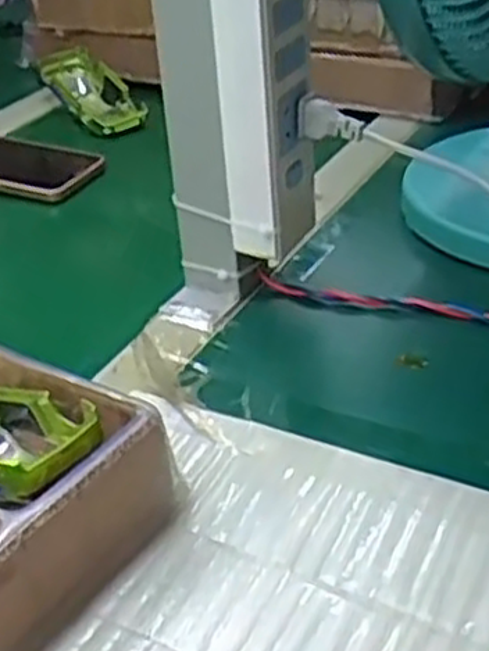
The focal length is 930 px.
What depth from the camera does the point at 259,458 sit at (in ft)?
1.478

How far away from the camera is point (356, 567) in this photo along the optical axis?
0.387m

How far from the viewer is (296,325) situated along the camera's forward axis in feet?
1.865

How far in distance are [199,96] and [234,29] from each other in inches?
1.82

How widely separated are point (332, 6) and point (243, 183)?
346 millimetres

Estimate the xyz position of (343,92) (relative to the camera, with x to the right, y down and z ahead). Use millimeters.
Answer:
(89, -209, 844)

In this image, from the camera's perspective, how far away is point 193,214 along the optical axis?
55.3 cm

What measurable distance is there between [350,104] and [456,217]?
0.907 feet

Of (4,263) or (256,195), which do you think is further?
(4,263)

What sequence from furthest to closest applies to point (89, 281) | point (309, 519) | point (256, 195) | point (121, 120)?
point (89, 281) > point (121, 120) > point (256, 195) > point (309, 519)

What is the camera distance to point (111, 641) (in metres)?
0.365

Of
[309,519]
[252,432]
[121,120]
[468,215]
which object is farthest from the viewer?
[121,120]

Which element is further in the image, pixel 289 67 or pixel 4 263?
pixel 4 263

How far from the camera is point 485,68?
58.0cm

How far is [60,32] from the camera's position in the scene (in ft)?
3.135

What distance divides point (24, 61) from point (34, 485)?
0.706m

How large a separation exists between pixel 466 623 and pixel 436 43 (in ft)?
1.129

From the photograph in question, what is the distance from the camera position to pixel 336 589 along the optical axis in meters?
0.381

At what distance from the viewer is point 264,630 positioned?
0.364 m

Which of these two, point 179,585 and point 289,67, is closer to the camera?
point 179,585

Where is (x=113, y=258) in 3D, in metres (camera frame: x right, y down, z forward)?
(-0.161, -0.081, 1.140)

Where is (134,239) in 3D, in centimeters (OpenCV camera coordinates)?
(-13.0, -10.1, 109.8)

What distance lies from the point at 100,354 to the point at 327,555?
90.8 centimetres
